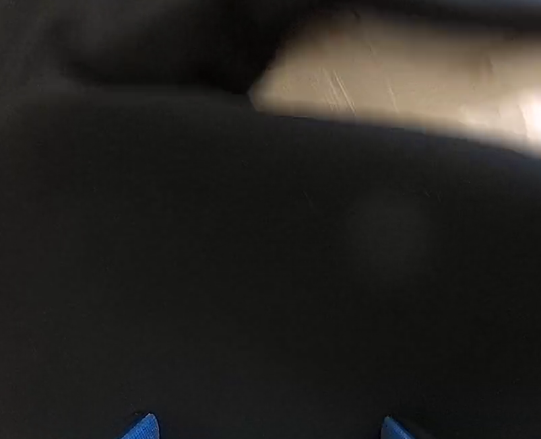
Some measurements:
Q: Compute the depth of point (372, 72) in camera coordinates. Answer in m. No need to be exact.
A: Approx. 0.17 meters
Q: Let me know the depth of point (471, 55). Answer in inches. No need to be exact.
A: Approx. 6 inches
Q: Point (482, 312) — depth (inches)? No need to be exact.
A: Approx. 5 inches
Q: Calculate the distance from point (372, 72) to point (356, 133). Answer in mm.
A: Approx. 43 millimeters
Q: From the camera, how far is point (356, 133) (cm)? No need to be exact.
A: Approx. 14 centimeters
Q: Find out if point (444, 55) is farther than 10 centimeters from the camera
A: Yes
